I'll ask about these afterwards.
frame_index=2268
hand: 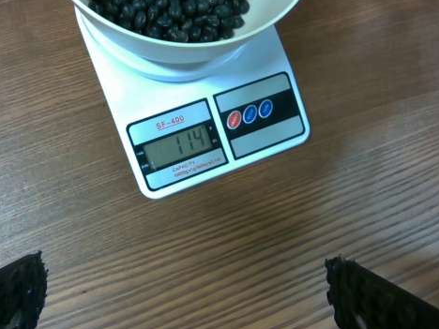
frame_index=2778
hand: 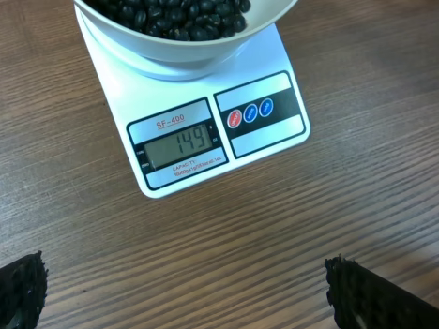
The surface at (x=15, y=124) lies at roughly 22.8 cm from the camera.
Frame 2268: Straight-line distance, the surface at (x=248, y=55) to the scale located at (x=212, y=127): 6.7 cm.
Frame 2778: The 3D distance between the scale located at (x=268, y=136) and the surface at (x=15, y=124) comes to 20.5 cm.
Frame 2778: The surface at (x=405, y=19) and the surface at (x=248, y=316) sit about 32.1 cm from each other.
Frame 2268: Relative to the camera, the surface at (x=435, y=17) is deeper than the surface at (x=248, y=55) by 7.4 cm.
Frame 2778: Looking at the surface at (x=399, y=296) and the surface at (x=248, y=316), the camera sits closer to the surface at (x=399, y=296).
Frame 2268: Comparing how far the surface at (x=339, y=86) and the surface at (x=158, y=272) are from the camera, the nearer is the surface at (x=158, y=272).
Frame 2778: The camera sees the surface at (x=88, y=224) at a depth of 23.6 cm.
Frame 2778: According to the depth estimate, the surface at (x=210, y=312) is 25.3 cm from the camera.
